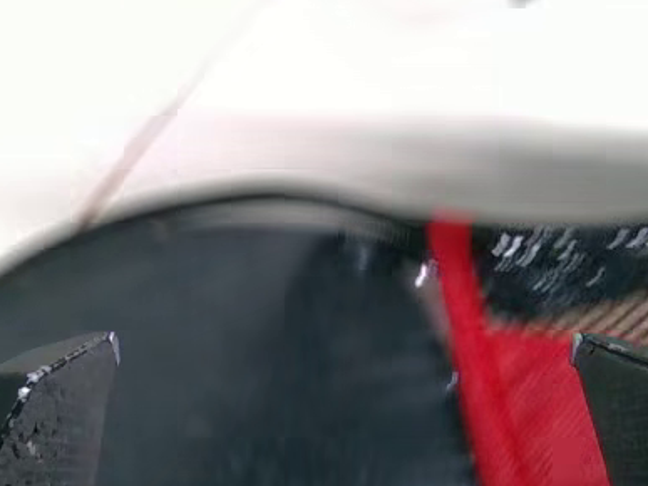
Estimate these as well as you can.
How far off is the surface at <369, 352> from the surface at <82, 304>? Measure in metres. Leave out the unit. 0.086
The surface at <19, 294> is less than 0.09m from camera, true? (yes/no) No.
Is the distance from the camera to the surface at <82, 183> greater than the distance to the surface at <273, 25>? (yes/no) No.
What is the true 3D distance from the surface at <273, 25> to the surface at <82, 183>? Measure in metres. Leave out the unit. 0.183
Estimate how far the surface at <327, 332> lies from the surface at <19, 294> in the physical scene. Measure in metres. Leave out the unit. 0.093
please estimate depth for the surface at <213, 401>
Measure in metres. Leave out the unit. 0.167
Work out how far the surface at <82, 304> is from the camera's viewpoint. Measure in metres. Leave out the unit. 0.193
